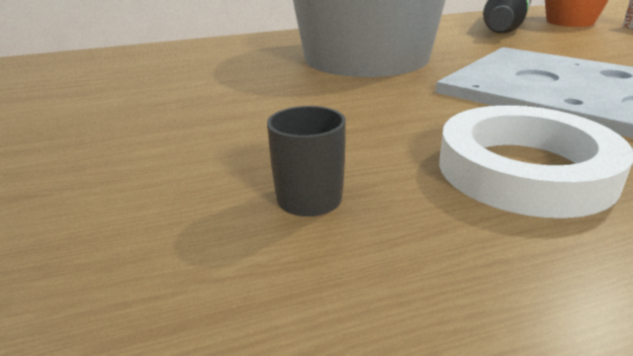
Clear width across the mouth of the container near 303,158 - 41 mm
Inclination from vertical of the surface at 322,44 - 10 degrees
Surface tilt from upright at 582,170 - 90 degrees
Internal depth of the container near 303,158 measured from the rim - 49 mm
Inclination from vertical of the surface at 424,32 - 10 degrees
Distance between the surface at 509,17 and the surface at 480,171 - 401 mm
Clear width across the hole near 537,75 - 39 mm
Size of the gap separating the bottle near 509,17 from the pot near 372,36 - 96 mm
